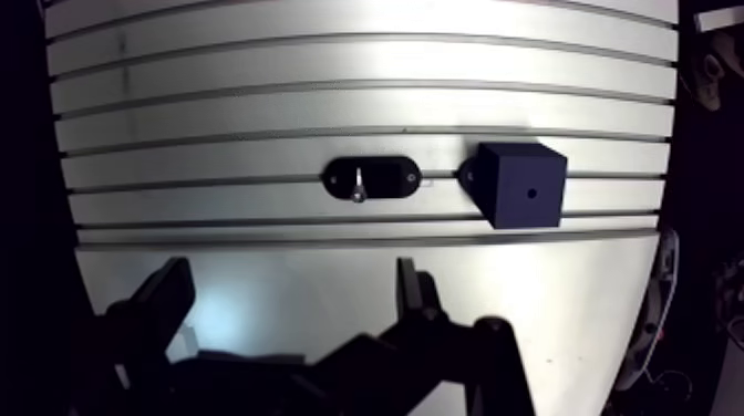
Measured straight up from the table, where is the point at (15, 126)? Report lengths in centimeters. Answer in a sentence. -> Relative to the table, the height of the point at (15, 126) is 2.1 cm.
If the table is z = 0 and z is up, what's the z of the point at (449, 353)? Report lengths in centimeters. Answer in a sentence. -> Relative to the table, the height of the point at (449, 353) is 34.5 cm.
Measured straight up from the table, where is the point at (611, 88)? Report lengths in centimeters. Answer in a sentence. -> The point at (611, 88) is 0.0 cm above the table.
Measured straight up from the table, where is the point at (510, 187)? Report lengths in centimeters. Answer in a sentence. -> Measured up from the table, the point at (510, 187) is at 6.6 cm.
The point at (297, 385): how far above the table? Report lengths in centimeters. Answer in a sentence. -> Relative to the table, the height of the point at (297, 385) is 37.4 cm.
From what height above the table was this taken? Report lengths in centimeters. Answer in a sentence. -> The lens's height over the table is 44.7 cm.
